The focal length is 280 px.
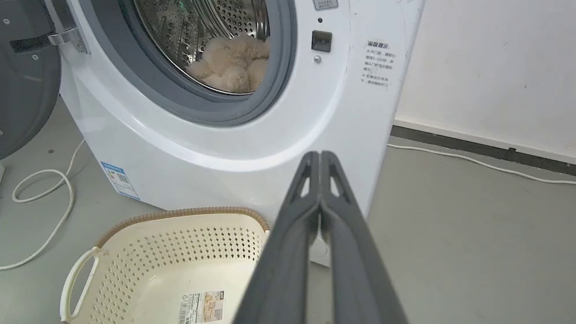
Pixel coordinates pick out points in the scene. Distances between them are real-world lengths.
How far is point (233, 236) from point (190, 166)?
0.166 metres

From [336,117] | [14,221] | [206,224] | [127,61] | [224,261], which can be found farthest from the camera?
[14,221]

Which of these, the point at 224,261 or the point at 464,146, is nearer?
the point at 224,261

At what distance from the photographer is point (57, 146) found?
3.175 feet

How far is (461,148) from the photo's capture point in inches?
34.14

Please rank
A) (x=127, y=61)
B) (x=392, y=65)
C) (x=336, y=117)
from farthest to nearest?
1. (x=127, y=61)
2. (x=336, y=117)
3. (x=392, y=65)

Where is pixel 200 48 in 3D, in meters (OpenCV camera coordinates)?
(-0.195, -0.253, 0.624)

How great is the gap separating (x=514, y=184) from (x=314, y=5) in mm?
833

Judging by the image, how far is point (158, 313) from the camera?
0.566m

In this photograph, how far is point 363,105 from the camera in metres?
0.318

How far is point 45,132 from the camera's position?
1027 millimetres

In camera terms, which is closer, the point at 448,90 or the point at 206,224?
the point at 206,224

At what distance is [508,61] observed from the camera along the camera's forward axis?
0.665 m

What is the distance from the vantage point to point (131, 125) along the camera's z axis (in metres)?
0.541

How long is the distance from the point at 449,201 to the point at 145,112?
0.759 metres

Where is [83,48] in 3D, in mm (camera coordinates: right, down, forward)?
(-341, -189, 475)

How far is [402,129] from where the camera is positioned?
913 mm

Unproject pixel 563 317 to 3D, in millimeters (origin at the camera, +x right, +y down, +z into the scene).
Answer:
(551, 317, 513)

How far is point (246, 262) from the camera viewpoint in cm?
62.3

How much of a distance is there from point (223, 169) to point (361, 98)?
0.948ft

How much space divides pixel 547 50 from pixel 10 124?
1131 millimetres

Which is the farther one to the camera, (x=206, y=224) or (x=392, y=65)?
(x=206, y=224)

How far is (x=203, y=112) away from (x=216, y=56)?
17.7 centimetres
